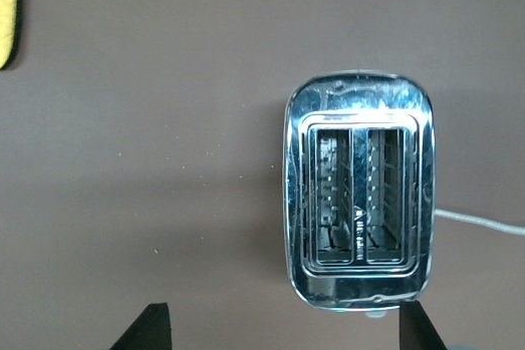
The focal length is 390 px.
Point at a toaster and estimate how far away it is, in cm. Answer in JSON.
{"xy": [359, 192], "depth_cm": 39.6}
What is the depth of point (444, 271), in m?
0.59
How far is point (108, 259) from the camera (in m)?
0.59
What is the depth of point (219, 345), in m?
0.60
